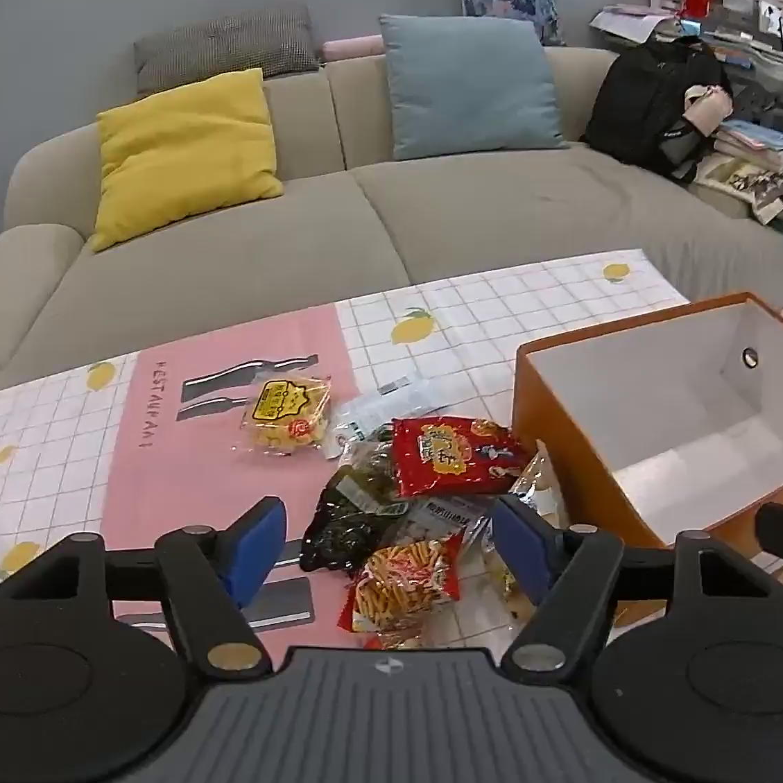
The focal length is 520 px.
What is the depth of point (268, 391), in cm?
52.7
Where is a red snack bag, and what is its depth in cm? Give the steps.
Location: (441, 453)
Opposite edges: (394, 457), (525, 452)
Size in pixels = √((525 - 394)² + (457 - 452)²) = 131 px
Physical size ≈ 11.4 cm
Depth = focal length × physical size / size in pixels = 520 × 11.4 / 131 = 45.3 cm
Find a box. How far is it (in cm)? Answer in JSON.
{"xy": [688, 416], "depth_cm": 47.2}
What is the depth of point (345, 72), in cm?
118.8
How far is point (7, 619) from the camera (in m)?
0.053
